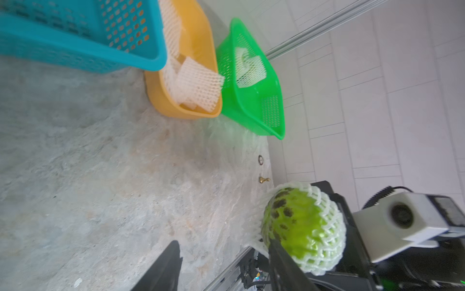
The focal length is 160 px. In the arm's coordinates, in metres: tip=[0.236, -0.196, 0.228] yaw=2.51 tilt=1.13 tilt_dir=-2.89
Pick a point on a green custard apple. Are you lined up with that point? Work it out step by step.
Green custard apple: at (302, 217)
Spot straight below the gripper: (98, 224)
Gap right in the picture: about 0.074 m
Gap up in the picture: about 0.011 m
Picture right, in the arm's axes = (cos(yaw), sin(yaw)) = (cos(2.51), sin(2.51)) = (-0.807, 0.590)
Picture up, in the arm's axes = (-sin(yaw), cos(yaw)) = (-0.590, -0.807)
Move = gap right * picture right + gap up * picture up = 0.074 * (-0.807, 0.590) + 0.011 * (-0.590, -0.807) = (-0.066, 0.035) m
Goal = tip + move = (0.236, -0.196) + (-0.066, 0.035) = (0.170, -0.161) m
Distance to move = sqrt((-0.066)^2 + 0.035^2) = 0.075 m
Lined up (within 0.02 m)? 0.075 >= 0.02, so no
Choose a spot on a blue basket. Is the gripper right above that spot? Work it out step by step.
Blue basket: at (94, 35)
Spot straight below the gripper: (98, 224)
Gap right in the picture: about -0.056 m
Gap up in the picture: about 0.245 m
Picture right, in the arm's axes = (cos(yaw), sin(yaw)) = (cos(2.51), sin(2.51)) = (-0.807, 0.590)
Picture up, in the arm's axes = (-sin(yaw), cos(yaw)) = (-0.590, -0.807)
Move = gap right * picture right + gap up * picture up = -0.056 * (-0.807, 0.590) + 0.245 * (-0.590, -0.807) = (-0.099, -0.231) m
Goal = tip + move = (0.236, -0.196) + (-0.099, -0.231) = (0.137, -0.427) m
Distance to move = sqrt((-0.099)^2 + (-0.231)^2) = 0.251 m
Lined up (within 0.02 m)? 0.251 >= 0.02, so no
